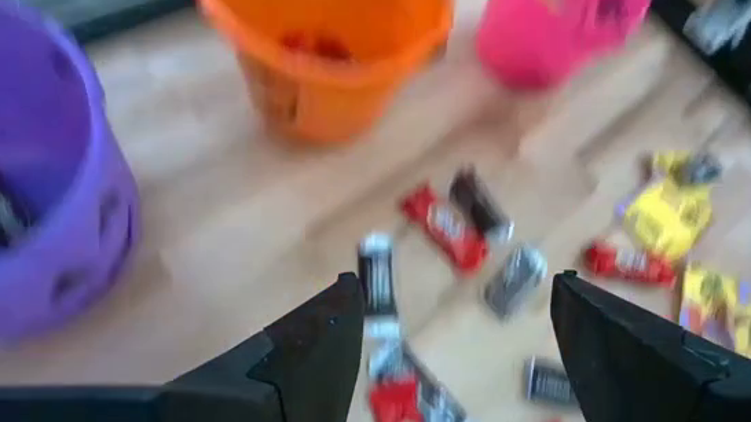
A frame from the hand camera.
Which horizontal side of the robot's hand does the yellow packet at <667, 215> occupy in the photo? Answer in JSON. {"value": "right"}
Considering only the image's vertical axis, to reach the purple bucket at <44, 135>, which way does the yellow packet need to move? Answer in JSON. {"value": "up"}
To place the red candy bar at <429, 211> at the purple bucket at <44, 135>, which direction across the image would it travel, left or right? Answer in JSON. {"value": "left"}
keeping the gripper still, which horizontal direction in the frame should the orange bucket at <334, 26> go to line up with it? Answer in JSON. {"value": "right"}
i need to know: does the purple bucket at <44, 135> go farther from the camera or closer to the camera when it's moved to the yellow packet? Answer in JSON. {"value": "farther"}
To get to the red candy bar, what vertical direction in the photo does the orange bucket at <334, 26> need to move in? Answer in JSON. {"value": "down"}
